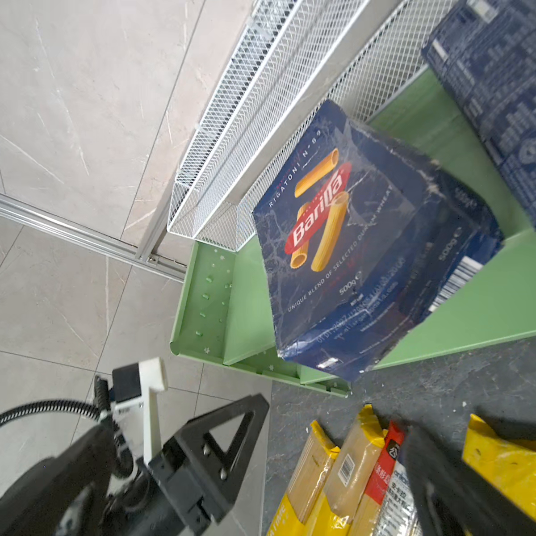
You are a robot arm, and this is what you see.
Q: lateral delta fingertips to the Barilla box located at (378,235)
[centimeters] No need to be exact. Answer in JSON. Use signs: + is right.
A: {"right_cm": 7}
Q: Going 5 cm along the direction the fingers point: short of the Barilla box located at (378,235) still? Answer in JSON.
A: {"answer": true}
